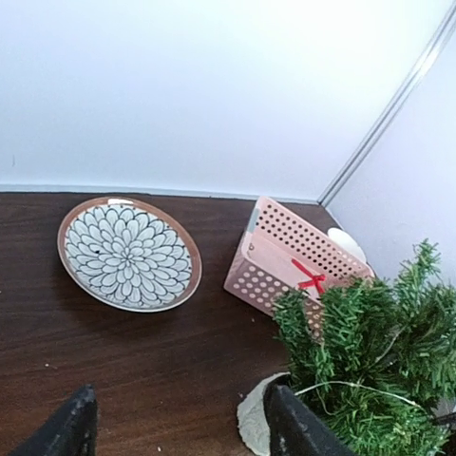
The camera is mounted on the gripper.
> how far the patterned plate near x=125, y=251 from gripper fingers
The fingertips are 380 millimeters from the patterned plate near x=125, y=251.
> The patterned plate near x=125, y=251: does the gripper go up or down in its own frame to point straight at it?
In the tool frame, the vertical direction toward the patterned plate near x=125, y=251 is down.
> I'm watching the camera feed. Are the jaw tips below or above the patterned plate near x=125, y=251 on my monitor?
In the picture, the jaw tips are below the patterned plate near x=125, y=251.
